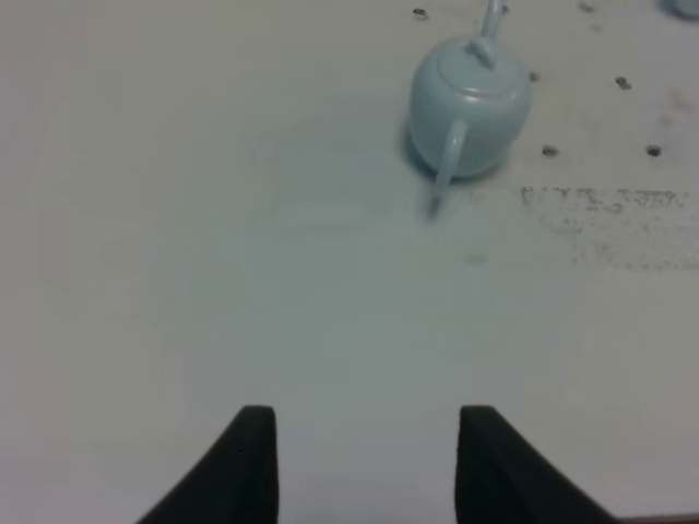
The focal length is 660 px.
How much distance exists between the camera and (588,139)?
41.9cm

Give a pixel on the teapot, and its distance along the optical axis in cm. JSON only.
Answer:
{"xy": [470, 104], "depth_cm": 35.3}

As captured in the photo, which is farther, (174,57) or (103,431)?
(174,57)

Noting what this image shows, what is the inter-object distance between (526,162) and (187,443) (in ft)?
0.836

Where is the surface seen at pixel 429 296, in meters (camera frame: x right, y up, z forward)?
(0.044, -0.019, 0.362)

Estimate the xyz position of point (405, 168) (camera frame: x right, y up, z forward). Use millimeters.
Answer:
(34, 57, 407)

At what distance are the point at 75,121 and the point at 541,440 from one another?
335mm

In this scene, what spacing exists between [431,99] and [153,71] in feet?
0.659

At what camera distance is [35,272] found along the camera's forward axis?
366mm

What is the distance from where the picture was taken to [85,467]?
310 millimetres

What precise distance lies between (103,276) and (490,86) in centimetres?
23.3

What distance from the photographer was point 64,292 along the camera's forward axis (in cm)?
36.0

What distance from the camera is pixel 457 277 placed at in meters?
0.368

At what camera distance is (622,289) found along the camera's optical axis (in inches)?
14.34

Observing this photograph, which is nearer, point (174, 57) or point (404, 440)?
point (404, 440)

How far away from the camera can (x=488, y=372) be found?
1.111 ft

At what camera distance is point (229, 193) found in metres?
0.398
